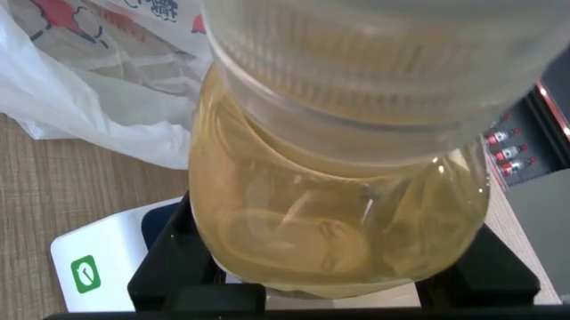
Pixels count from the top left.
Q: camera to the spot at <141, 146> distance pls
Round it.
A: About 18 cm
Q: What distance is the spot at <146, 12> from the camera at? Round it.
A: About 30 cm
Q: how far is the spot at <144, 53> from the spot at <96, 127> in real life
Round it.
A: About 17 cm
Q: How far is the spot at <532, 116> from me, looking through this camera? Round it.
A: About 160 cm
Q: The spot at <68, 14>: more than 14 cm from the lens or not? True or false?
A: True
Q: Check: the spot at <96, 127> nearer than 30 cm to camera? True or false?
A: True
